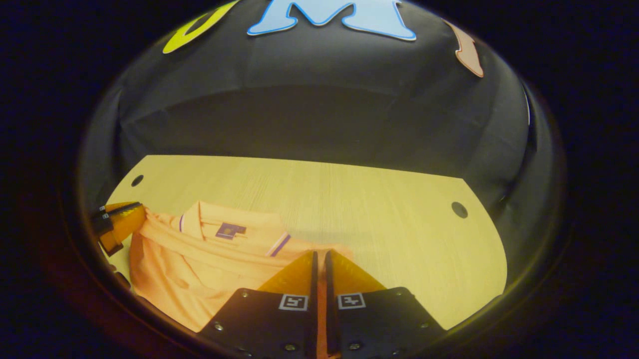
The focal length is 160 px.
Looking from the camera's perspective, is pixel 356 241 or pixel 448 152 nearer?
pixel 356 241

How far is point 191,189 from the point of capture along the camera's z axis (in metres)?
0.241

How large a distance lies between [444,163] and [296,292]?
48.1 centimetres

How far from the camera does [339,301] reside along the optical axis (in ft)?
0.201

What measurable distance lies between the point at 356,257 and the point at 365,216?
0.079 meters

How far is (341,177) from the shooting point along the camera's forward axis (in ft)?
1.023

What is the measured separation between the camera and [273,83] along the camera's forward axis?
24.2 cm

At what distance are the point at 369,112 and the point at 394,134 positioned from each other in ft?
0.260

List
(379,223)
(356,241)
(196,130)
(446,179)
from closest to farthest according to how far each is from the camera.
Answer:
1. (356,241)
2. (379,223)
3. (196,130)
4. (446,179)

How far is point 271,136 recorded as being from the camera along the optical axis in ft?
1.050

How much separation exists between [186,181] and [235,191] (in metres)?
0.142

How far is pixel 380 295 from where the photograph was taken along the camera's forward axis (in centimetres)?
6.1

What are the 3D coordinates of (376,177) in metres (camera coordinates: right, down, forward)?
(0.119, -0.014, 0.322)

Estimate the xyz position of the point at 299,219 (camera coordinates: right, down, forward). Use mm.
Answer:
(-30, 59, 225)

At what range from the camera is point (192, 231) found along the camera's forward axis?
16.4 cm

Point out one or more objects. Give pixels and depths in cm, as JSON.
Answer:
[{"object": "collar", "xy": [235, 231], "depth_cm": 18.7}, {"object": "wooden table", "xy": [379, 199], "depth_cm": 27.2}]

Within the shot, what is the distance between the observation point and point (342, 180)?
303 mm

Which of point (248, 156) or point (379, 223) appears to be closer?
point (379, 223)
